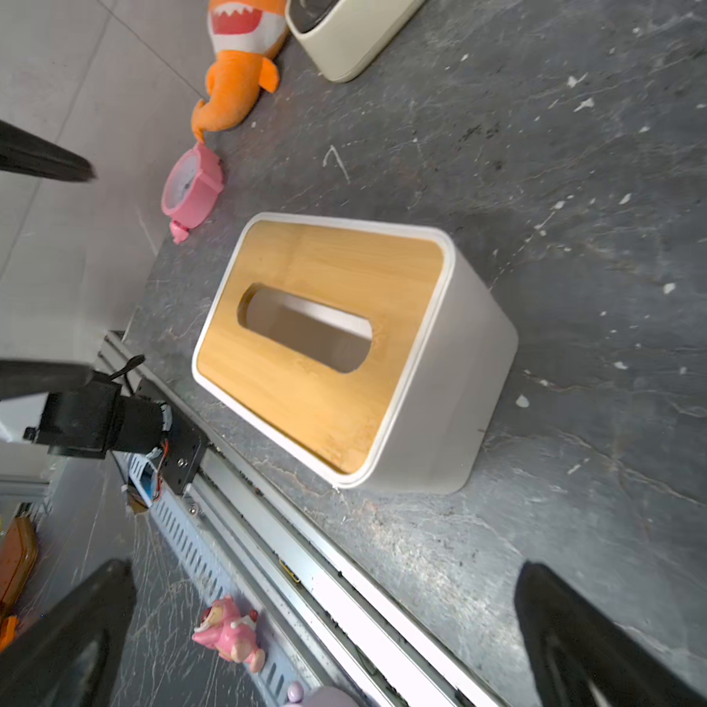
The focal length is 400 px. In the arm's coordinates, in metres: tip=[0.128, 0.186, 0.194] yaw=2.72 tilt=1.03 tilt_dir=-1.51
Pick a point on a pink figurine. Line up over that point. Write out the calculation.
Pink figurine: pixel (227, 631)
Spot straight below the gripper: (531, 554)
Gap right in the picture: about -0.225 m
Gap up in the picture: about -0.057 m
Picture right, in the arm's axes = (cos(yaw), sin(yaw)) = (cos(2.72), sin(2.72)) = (-0.912, 0.409)
Picture up, in the arm's axes = (-sin(yaw), cos(yaw)) = (-0.409, -0.912)
Move = gap right * picture right + gap up * picture up = -0.225 * (-0.912, 0.409) + (-0.057) * (-0.409, -0.912) = (0.229, -0.040) m
Goal = tip + move = (0.128, 0.186) + (0.229, -0.040) = (0.357, 0.146) m
Length of the move = sqrt(0.229^2 + (-0.040)^2) = 0.232 m
Lined up to begin with (within 0.02 m)? 0.232 >= 0.02, so no
